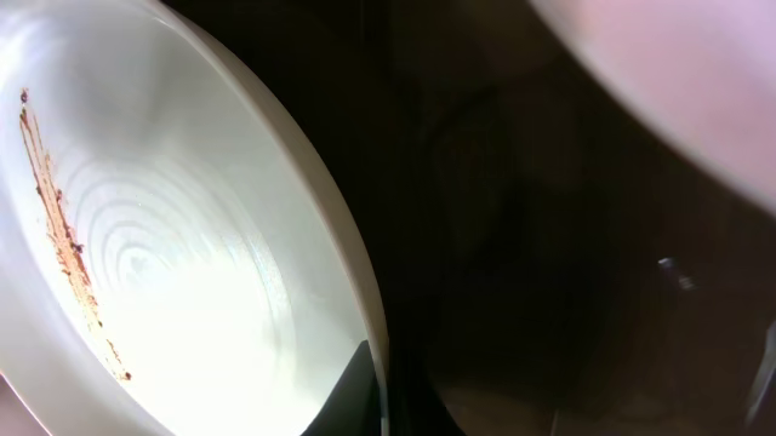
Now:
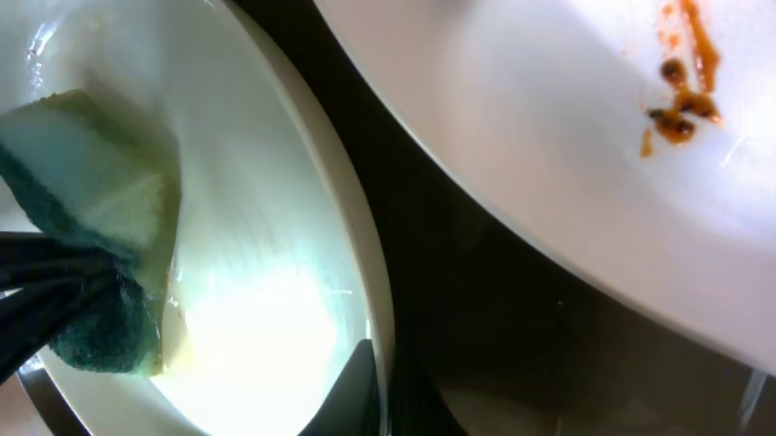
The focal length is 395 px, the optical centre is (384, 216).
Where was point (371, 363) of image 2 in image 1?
on the gripper
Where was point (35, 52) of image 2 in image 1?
out of view
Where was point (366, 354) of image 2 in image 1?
on the gripper
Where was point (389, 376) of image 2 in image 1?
on the gripper
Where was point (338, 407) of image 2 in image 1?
on the gripper
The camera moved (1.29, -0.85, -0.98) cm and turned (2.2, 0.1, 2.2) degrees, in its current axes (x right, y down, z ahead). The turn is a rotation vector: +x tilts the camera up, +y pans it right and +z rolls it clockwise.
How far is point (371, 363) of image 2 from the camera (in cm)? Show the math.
Same point in image 1: it moves with the camera, so can't triangulate
Depth by eye ≈ 7.8 cm
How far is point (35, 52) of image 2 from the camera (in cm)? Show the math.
Same point in image 1: out of view, so can't triangulate
Depth by eye ≈ 13.3 cm
